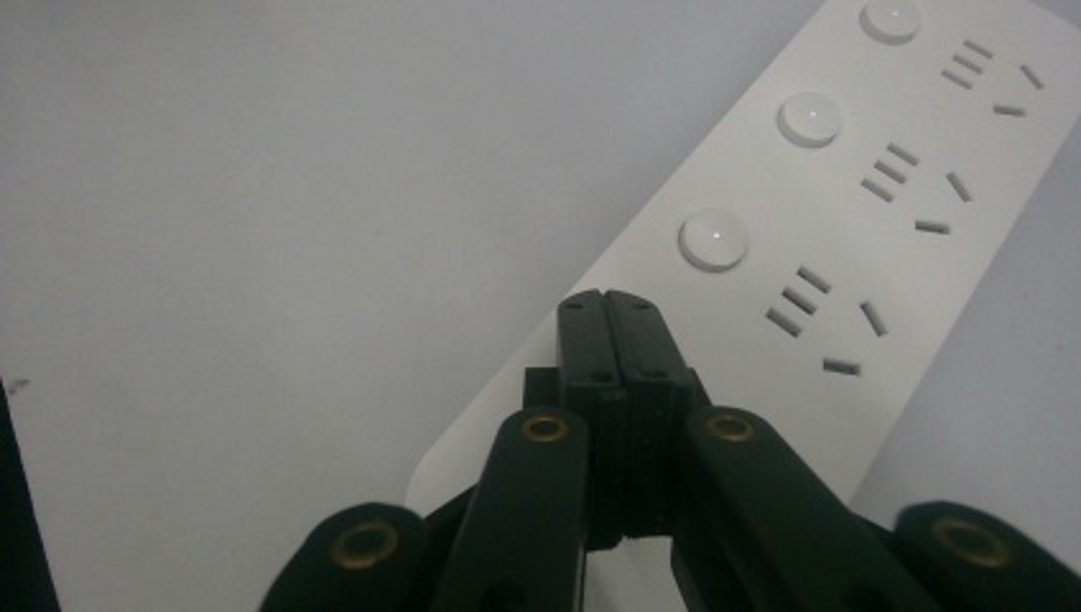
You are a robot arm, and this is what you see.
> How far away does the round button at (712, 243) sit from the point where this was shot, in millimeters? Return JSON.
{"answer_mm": 119}
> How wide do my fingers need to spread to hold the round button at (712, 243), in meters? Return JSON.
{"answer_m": 0.014}
